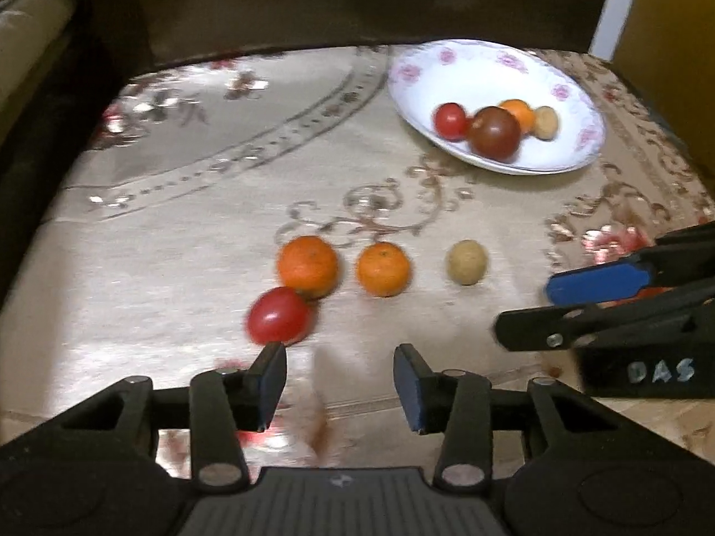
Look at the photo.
### Does the darker orange fruit @ (307,264) measure more than 20 millimeters in width? (yes/no)
yes

### Left or right: which way does the small tan fruit @ (468,259) travel to reach the darker orange fruit @ (307,264) in this shot?
left

### To get to the small red tomato @ (449,120) in this view, which way must the darker orange fruit @ (307,264) slide, left or right?
right

